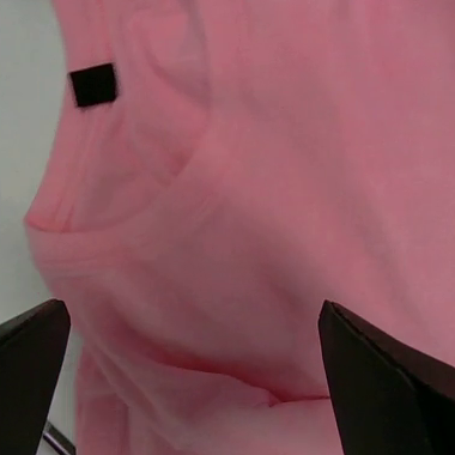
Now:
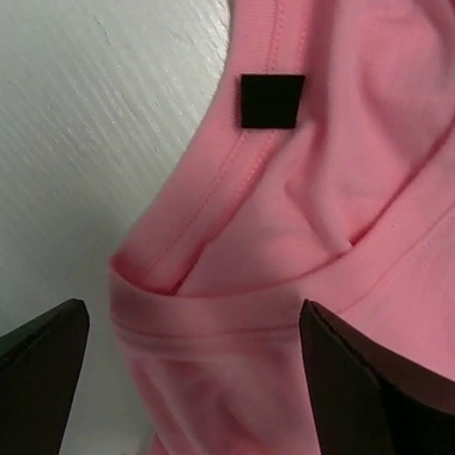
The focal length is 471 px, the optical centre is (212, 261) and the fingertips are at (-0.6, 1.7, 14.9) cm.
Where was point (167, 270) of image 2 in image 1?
[63, 216]
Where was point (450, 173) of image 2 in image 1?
[222, 106]
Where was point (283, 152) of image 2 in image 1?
[114, 118]
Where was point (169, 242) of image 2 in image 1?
[60, 196]
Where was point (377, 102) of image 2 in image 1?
[161, 69]
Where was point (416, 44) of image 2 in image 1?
[172, 26]
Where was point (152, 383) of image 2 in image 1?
[67, 300]
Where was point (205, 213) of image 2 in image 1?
[78, 172]
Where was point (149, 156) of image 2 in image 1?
[32, 153]
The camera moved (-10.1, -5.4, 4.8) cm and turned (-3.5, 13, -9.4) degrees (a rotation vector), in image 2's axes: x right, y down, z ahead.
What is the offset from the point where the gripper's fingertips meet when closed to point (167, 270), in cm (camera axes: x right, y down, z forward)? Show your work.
Match in image 1: (63, 216)
Lens distortion: small
With the camera's turn undone = (63, 216) rotated by (3.5, -13, 9.4) degrees = (-54, 144)
Parallax in x = -54 − 167 = -221 px
Pixels from centre = -54 − 212 = -266 px
Depth = (focal length × move right − pixels from centre × move ahead) ÷ parallax = (471 × (-10.1) − (-266) × 4.8) ÷ (-221) = (-4757.1 − (-1276.8)) ÷ (-221) = -3480.3 ÷ (-221) = 15.7 cm
Right of the camera = (x − centre x) × depth ÷ focal length = (167 − 212) × 15.7 ÷ 471 = -1.5 cm
Down from the camera = (y − centre y) × depth ÷ focal length = (270 − 261) × 15.7 ÷ 471 = 0.3 cm
From the fingertips = (right, down, depth) − fingertips = (-1.5, 0.3, 15.7) − (-0.6, 1.7, 14.9) = (-0.9, -1.4, 0.8) cm
Would closing now pinch that exact spot? no
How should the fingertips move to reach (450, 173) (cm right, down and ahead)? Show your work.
Match in image 1: (222, 106)
Lens distortion: small
With the camera's turn undone = (222, 106) rotated by (3.5, -13, 9.4) degrees = (142, 66)
Parallax in x = 142 − 450 = -308 px
Pixels from centre = 142 − 212 = -70 px
Depth = (focal length × move right − pixels from centre × move ahead) ÷ parallax = (471 × (-10.1) − (-70) × 4.8) ÷ (-308) = (-4757.1 − (-336)) ÷ (-308) = -4421.1 ÷ (-308) = 14.4 cm
Right of the camera = (x − centre x) × depth ÷ focal length = (450 − 212) × 14.4 ÷ 471 = 7.3 cm
Down from the camera = (y − centre y) × depth ÷ focal length = (173 − 261) × 14.4 ÷ 471 = -2.7 cm
From the fingertips = (right, down, depth) − fingertips = (7.3, -2.7, 14.4) − (-0.6, 1.7, 14.9) = (7.9, -4.4, -0.5) cm
Would closing now pinch that exact spot? no
